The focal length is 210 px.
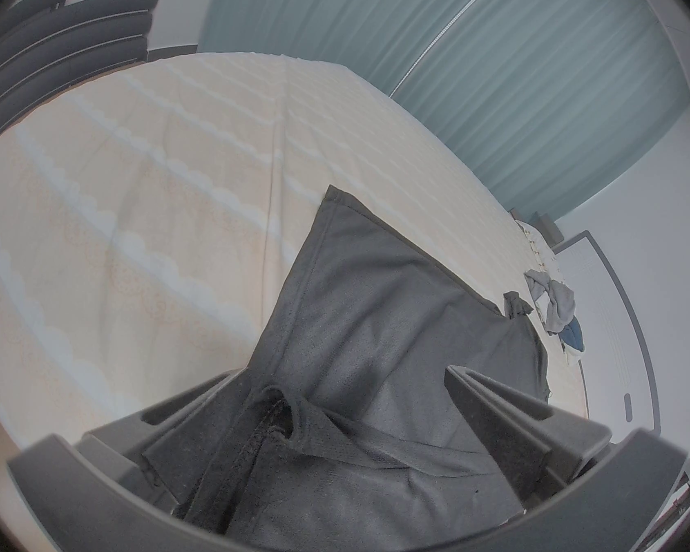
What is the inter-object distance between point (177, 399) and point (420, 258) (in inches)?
9.87

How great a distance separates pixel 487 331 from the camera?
10.59 inches

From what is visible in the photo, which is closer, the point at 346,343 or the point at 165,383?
the point at 165,383

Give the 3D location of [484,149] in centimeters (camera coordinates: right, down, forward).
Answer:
(95.5, -85.6, 114.6)

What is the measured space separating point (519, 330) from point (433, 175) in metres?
0.42

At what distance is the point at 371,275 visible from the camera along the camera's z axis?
0.626ft

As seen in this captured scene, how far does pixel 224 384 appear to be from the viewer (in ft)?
0.25

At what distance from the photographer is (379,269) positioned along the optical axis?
0.656 feet

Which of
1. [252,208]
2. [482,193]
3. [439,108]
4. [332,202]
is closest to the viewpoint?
[252,208]

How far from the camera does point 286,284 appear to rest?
0.485ft

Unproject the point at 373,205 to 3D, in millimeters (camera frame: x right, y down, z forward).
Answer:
(36, -89, 261)

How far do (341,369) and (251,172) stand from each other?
190mm

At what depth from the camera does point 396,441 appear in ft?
0.41

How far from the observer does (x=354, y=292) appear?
0.17 m

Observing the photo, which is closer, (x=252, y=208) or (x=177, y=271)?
(x=177, y=271)

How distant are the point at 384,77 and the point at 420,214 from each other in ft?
4.28

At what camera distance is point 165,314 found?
0.10m

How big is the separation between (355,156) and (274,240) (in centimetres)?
23.0

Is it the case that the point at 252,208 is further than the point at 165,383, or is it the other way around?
the point at 252,208

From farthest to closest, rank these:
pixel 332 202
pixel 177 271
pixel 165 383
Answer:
pixel 332 202, pixel 177 271, pixel 165 383

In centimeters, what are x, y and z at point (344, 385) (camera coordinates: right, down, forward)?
(0.0, 7.3, 13.2)

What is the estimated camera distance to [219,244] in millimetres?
136

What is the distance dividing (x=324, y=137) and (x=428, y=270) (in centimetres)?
24.9
